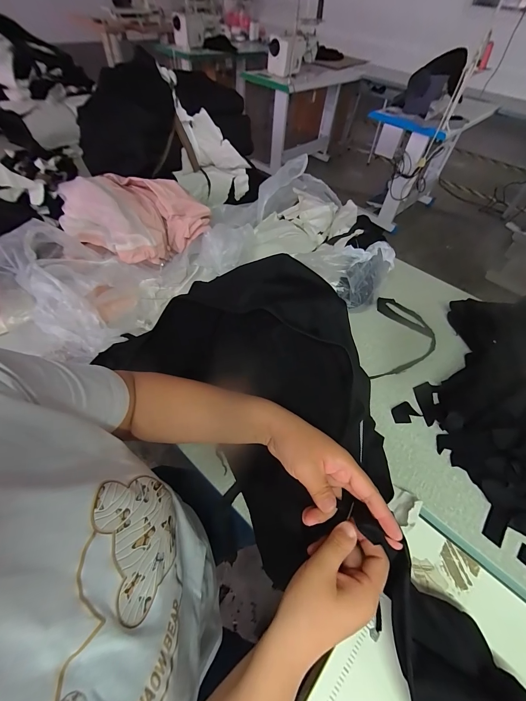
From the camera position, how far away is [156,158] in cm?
76.2

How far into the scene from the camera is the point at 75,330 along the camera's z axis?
57.1 centimetres

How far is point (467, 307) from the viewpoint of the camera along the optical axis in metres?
0.686

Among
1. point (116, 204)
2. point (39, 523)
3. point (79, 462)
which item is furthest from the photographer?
point (116, 204)

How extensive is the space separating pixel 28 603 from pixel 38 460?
89 mm

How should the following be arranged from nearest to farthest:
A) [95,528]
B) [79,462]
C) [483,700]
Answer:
[95,528] → [79,462] → [483,700]

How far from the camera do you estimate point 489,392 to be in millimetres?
518

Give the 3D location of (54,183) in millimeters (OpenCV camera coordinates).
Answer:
(-513, -411, 717)

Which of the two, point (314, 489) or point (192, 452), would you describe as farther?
point (192, 452)

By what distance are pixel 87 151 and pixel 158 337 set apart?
66.4 centimetres

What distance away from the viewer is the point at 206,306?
0.472 metres

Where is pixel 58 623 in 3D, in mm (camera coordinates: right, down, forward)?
(-136, 182, 194)

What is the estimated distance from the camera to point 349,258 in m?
0.600

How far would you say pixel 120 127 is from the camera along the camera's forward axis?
0.760 m

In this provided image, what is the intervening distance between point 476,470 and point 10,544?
0.612 meters

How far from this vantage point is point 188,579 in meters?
0.338

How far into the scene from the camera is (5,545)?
7.31 inches

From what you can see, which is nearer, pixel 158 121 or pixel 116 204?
pixel 116 204

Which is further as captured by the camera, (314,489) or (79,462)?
(314,489)

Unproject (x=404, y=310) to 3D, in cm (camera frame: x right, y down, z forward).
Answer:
(36.0, -10.2, 74.2)

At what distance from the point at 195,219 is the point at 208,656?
781 millimetres

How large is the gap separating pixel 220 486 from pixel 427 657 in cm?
31.4

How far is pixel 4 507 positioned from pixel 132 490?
0.102 meters
